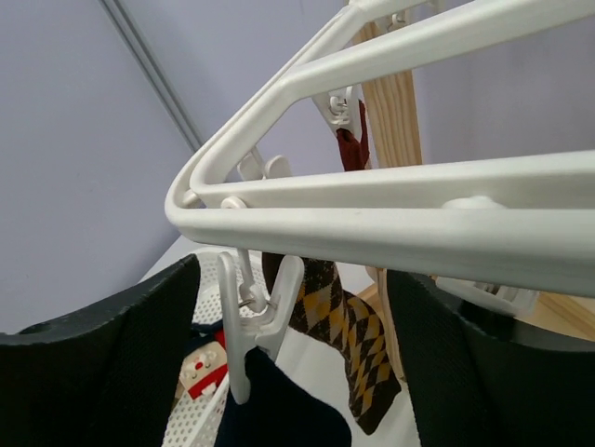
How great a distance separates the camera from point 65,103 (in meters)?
0.638

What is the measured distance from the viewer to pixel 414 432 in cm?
43.3

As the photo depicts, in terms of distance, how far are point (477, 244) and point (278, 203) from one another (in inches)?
2.54

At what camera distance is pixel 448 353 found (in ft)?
0.287

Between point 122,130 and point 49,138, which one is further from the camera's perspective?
point 122,130

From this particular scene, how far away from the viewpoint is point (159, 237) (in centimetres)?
84.8

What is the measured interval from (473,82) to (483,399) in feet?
1.493

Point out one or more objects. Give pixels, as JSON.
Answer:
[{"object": "clip", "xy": [253, 326]}]

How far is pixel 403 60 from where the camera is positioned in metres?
0.138

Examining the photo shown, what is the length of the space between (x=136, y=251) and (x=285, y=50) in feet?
1.770

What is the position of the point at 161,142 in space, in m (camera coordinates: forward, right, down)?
(0.800, -0.304, -0.177)

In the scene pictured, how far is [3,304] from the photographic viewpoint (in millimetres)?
625

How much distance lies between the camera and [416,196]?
85 mm

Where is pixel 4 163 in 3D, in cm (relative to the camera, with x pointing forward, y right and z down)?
(58.6, -48.0, -9.7)

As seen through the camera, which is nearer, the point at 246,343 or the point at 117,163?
the point at 246,343

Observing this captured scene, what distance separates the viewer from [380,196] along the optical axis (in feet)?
0.304

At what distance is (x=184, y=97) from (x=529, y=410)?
0.812 m

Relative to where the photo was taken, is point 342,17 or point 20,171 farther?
point 20,171
